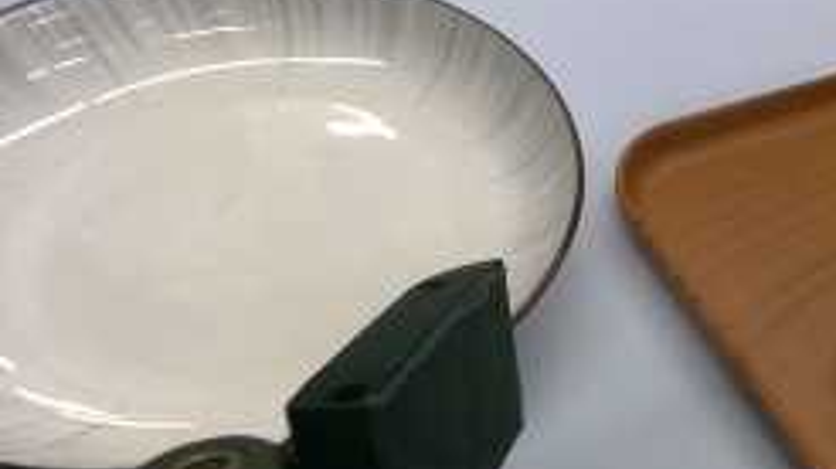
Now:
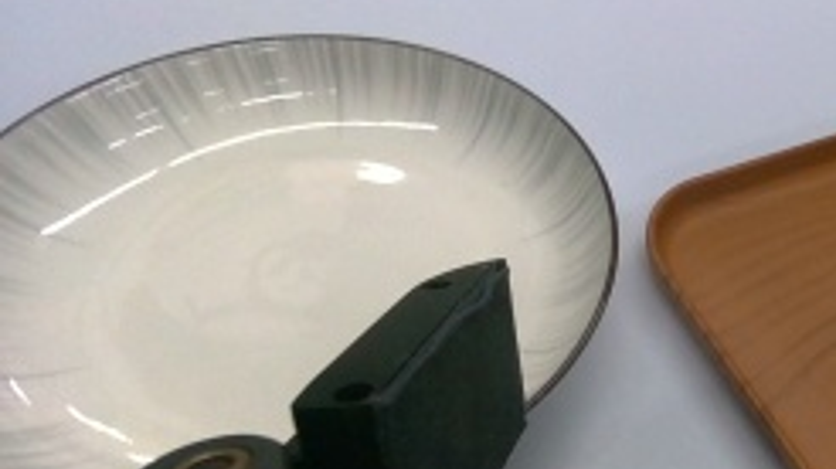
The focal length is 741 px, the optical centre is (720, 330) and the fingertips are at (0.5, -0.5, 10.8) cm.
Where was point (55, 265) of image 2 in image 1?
out of view
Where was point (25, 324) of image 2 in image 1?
out of view
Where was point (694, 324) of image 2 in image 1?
[667, 270]
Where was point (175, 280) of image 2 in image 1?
[107, 223]
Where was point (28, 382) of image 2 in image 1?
out of view
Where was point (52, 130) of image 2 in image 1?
out of view
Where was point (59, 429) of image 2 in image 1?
out of view
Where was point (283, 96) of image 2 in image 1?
[225, 29]
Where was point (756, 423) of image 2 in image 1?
[731, 371]
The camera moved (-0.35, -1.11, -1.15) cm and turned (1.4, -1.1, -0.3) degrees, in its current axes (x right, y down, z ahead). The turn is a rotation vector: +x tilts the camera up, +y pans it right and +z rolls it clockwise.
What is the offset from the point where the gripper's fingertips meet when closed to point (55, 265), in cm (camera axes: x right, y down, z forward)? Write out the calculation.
In image 1: out of view, so can't triangulate
Depth ≈ 21.5 cm
Right of the camera ≈ -19.6 cm
Down from the camera ≈ -1.9 cm
Offset = (right, down, depth) - fingertips = (-19.6, -1.9, 21.5) - (0.5, -0.5, 10.8) = (-20.1, -1.4, 10.7) cm
Between the fingers? no
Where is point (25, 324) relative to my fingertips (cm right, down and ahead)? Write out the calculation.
In image 1: out of view, so can't triangulate
Depth ≈ 20.4 cm
Right of the camera ≈ -19.4 cm
Down from the camera ≈ -0.2 cm
Offset = (right, down, depth) - fingertips = (-19.4, -0.2, 20.4) - (0.5, -0.5, 10.8) = (-19.9, 0.3, 9.6) cm
Between the fingers? no
